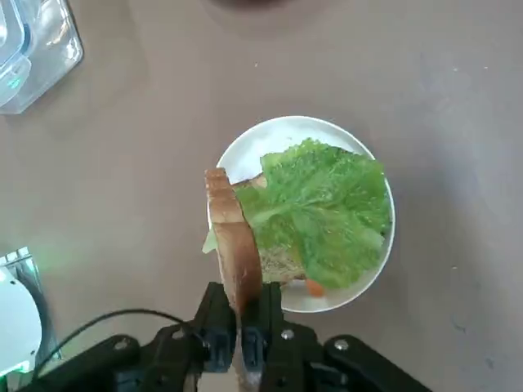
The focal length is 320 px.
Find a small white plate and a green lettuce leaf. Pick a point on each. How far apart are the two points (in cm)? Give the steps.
Small white plate: at (274, 135), depth ~ 30.4 cm
Green lettuce leaf: at (320, 210), depth ~ 25.5 cm
Gap in the image plane ~ 7.9 cm
Depth gap = 30.4 - 25.5 = 4.9 cm
Distance = sqrt(gap in the image plane**2 + depth gap**2) = sqrt(7.9**2 + 4.9**2) = 9.3 cm
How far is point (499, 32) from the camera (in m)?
0.230
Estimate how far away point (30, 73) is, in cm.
43.6
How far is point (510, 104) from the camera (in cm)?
23.1
